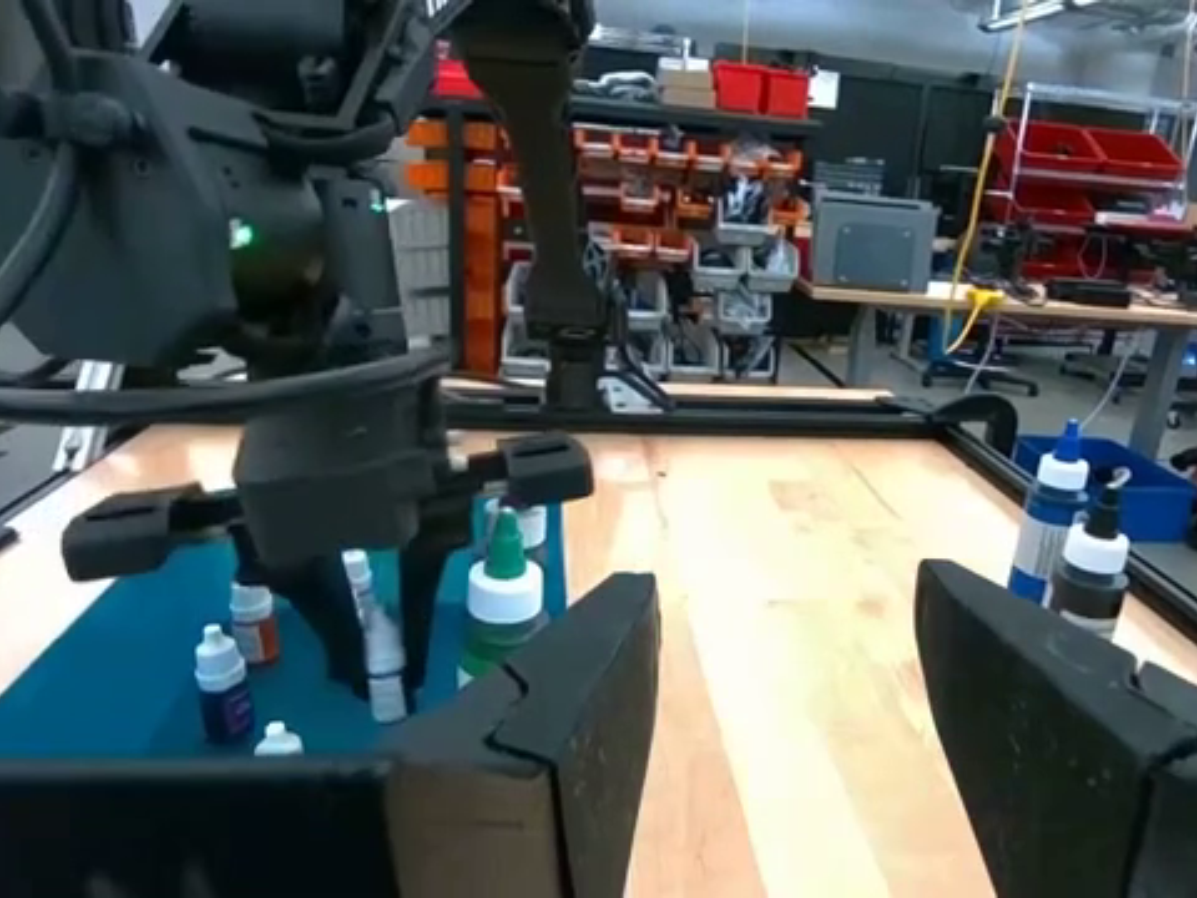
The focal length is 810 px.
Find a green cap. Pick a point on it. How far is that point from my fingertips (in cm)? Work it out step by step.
Where the fingertips would meet: pixel (787, 590), depth ≈ 10.9 cm
Green cap: pixel (504, 547), depth ≈ 29.5 cm
Forward = object depth - fingertip depth = 29.5 - 10.9 = 18.6 cm
Right of the fingertips ≈ -8.5 cm
Down from the fingertips ≈ 1.6 cm
Straight-line distance = √(forward² + right² + down²) = √(18.6² + (-8.5)² + 1.6²) = 20.5 cm
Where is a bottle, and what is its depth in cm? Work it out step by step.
Pixel: (218, 659)
Opposite edges: (210, 624), (233, 742)
Apparent span = √((233 - 210)² + (742 - 624)²) = 120 px
True span ≈ 5.2 cm
Depth = focal length · true span / apparent span = 810 · 5.2 / 120 = 35.1 cm
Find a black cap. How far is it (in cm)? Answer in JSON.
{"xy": [1103, 510], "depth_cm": 38.4}
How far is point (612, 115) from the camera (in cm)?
216.1
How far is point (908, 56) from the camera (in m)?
4.243
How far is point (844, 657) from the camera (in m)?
0.438
